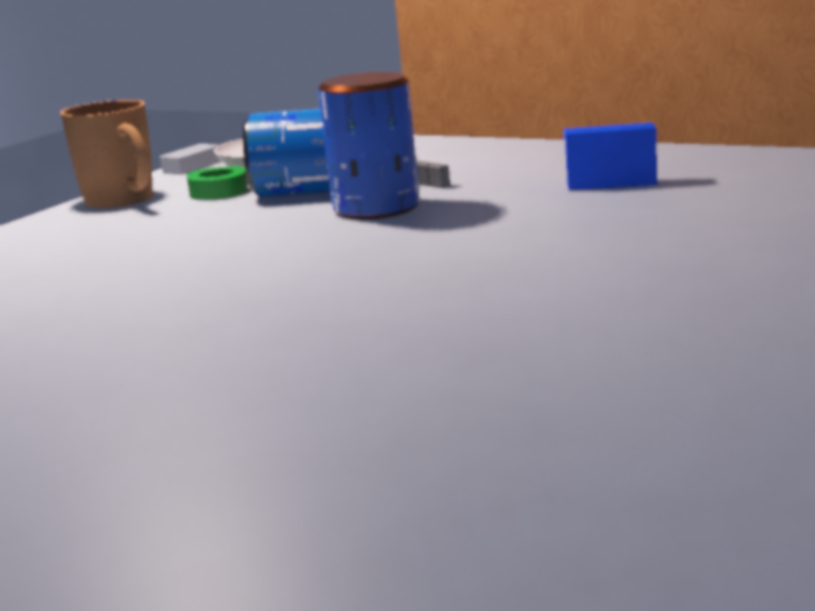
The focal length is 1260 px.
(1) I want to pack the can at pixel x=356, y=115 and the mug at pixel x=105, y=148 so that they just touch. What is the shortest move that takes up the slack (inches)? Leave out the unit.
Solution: 6.5
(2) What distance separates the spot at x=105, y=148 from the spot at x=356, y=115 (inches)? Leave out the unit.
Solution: 10.2
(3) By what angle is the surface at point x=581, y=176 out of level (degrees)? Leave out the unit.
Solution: 90
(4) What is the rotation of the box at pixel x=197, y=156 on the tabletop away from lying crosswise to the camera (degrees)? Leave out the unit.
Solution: 55
